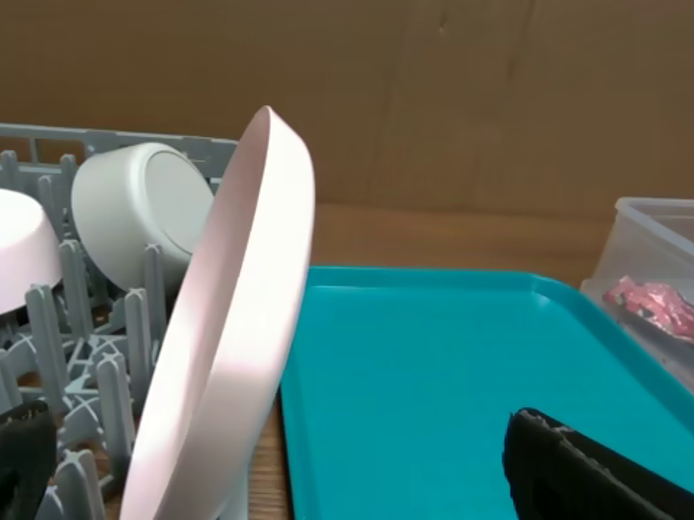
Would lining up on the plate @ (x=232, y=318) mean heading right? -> No
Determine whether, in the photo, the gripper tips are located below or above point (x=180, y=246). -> In the photo, the gripper tips are below point (x=180, y=246).
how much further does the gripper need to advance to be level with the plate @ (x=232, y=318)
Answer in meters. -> I'd say 0.028 m.
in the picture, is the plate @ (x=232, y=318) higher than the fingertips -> Yes.
